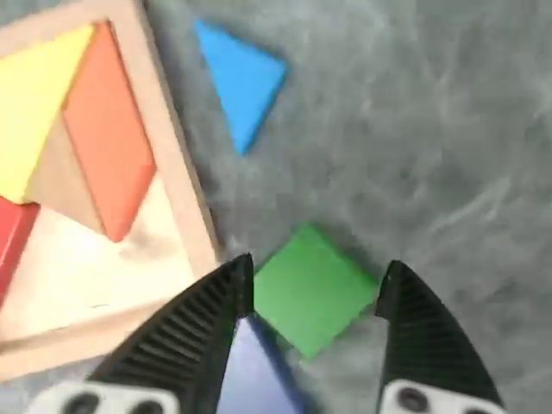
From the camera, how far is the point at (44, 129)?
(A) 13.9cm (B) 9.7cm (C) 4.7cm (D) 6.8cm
A
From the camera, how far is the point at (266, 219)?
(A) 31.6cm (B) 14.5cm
B
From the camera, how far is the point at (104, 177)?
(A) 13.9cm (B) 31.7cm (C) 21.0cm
A
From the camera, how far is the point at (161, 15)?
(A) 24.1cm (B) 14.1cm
B
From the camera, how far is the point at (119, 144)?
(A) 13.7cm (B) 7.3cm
A
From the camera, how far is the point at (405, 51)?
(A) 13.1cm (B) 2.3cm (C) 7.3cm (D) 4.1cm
A
